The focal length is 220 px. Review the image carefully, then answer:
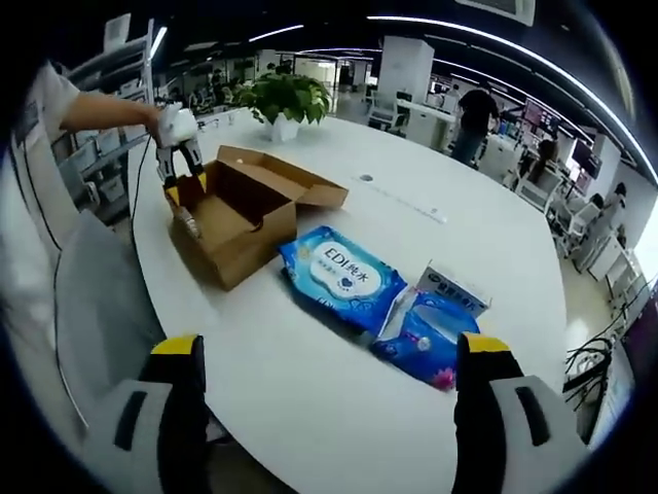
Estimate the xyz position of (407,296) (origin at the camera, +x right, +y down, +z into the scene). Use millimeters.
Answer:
(104, 72, 272)

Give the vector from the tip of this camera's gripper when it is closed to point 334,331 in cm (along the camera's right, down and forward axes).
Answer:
(-0.5, 6.4, 14.7)

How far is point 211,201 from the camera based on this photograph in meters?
0.470

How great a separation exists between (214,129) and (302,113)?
68.5 centimetres

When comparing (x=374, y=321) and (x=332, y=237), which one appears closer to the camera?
(x=374, y=321)

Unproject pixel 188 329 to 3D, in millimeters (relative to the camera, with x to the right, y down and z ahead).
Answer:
(-206, 126, 248)

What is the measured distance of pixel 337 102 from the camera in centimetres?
457.2

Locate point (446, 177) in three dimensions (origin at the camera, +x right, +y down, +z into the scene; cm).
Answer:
(42.5, -24.0, 68.2)

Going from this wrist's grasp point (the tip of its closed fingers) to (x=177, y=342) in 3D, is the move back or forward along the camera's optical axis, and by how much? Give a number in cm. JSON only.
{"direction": "back", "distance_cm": 4.5}

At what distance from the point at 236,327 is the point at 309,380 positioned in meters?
0.122

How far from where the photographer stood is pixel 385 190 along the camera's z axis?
1.820ft

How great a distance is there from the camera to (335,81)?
15.826ft

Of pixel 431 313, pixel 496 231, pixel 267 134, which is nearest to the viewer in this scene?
pixel 431 313

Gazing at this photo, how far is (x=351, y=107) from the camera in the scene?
4.399m

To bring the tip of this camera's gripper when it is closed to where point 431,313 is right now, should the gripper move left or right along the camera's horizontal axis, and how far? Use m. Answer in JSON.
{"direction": "right", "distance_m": 0.114}

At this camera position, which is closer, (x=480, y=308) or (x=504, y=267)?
(x=480, y=308)

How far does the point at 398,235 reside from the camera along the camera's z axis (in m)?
0.428

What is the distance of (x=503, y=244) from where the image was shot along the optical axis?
0.437m

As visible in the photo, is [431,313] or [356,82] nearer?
[431,313]

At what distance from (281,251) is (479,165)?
10.009 ft

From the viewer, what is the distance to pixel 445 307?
24.3 centimetres

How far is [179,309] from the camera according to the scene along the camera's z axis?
26.8 centimetres

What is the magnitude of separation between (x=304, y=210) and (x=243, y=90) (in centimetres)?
63.4

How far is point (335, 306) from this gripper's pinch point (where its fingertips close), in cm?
14.0

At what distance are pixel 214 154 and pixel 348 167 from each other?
518mm

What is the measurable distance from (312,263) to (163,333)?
0.885ft

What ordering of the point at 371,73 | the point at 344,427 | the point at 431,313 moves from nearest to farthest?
the point at 344,427
the point at 431,313
the point at 371,73
